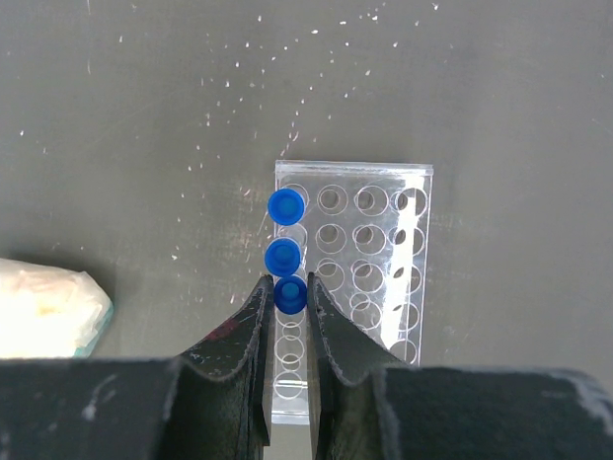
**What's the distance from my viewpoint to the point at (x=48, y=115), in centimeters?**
Around 21.7 cm.

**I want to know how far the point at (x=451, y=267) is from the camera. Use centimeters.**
Around 22.3 cm.

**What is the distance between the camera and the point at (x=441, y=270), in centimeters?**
Around 22.3 cm.

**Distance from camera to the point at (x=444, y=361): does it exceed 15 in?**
Nope.

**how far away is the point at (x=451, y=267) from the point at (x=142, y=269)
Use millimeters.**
Around 180 mm.

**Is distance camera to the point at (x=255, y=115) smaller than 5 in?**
Nope.

